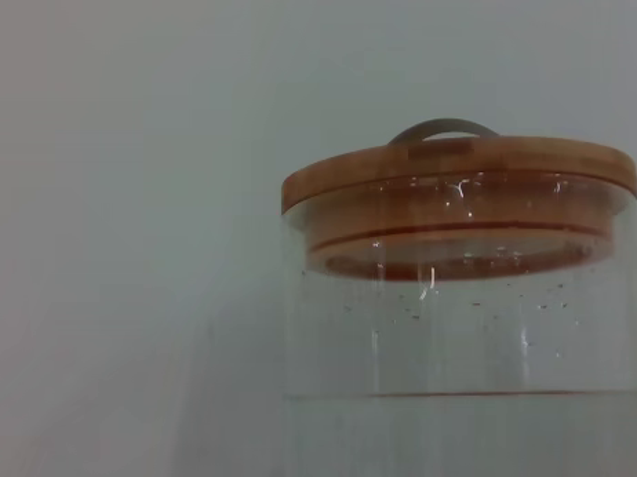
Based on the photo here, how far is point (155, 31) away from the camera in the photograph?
473mm

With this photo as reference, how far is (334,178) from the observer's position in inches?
12.71

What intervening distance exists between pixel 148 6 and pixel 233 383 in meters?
0.217

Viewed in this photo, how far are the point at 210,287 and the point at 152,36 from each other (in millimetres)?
145

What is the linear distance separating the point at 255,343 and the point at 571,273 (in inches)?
6.85

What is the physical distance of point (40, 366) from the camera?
43.0cm

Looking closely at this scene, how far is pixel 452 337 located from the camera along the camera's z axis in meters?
0.323

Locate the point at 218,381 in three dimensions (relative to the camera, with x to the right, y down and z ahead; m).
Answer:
(-0.054, 0.077, 0.449)

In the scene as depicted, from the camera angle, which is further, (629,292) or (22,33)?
(629,292)

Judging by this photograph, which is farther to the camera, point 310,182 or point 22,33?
point 22,33

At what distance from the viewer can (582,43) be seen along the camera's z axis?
0.536 metres

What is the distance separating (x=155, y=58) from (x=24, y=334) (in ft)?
0.544

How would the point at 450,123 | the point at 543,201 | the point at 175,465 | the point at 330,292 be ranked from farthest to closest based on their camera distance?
the point at 450,123 → the point at 175,465 → the point at 330,292 → the point at 543,201

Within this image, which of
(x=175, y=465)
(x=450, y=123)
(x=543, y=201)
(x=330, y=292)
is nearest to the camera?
(x=543, y=201)

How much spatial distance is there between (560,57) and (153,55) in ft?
0.825

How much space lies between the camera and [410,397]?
0.319 meters

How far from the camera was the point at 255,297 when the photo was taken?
0.462 metres

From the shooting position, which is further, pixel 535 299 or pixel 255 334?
pixel 255 334

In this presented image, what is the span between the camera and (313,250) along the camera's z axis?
347mm

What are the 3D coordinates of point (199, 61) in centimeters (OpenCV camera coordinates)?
(-6.7, -10.0, 47.6)

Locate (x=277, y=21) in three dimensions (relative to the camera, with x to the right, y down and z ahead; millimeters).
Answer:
(-24, -127, 490)

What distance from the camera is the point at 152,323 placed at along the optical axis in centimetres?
44.6

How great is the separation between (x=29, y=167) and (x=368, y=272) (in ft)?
0.688
